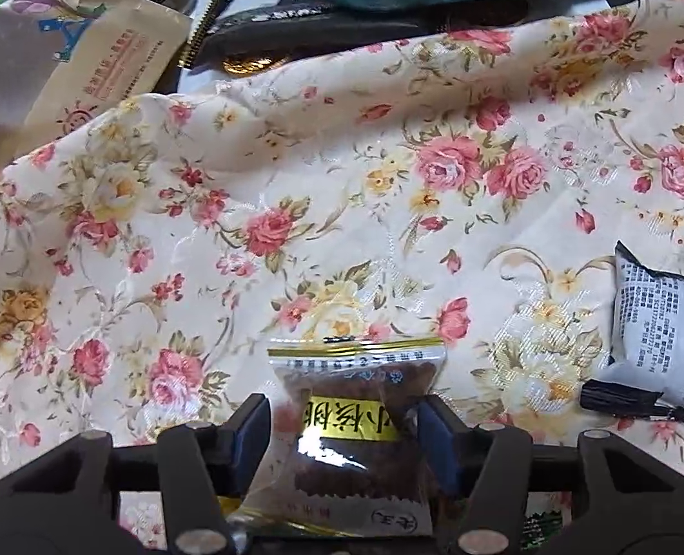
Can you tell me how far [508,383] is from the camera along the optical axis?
0.158 meters

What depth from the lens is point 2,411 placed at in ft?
0.692

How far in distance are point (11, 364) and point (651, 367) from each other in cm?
29.8

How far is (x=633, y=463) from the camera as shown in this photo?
0.236 ft

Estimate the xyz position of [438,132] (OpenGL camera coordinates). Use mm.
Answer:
(41, 63, -199)

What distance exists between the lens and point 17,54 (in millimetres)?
189

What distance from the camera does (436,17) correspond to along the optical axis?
0.618 ft

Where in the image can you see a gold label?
(355,419)

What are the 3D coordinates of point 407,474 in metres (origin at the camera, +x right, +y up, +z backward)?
(0.017, -0.053, -0.121)

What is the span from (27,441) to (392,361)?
0.201 metres

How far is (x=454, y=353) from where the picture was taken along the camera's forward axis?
166 mm

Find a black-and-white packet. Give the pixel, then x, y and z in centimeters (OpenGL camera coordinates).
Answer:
(655, 335), at (10.0, -1.8, -12.9)

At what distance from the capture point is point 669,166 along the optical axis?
164 millimetres

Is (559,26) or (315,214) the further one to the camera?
(315,214)

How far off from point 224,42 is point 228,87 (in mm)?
60

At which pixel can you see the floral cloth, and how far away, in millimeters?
[333,155], 206 millimeters

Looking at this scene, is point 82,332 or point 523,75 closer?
point 523,75

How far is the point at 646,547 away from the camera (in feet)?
0.154

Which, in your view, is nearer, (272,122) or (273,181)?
(272,122)

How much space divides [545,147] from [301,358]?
5.22 inches
